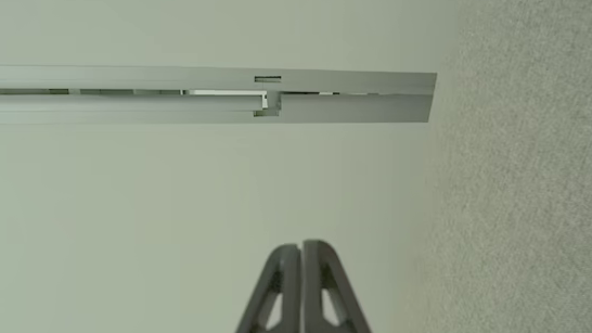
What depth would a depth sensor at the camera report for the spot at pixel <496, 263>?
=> 27.8 centimeters.
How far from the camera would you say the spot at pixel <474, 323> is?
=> 29.7 centimeters.
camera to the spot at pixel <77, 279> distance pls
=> 87.0 centimeters.
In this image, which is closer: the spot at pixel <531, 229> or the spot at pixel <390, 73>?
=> The spot at pixel <531, 229>.
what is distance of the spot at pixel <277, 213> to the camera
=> 83.4 centimeters.
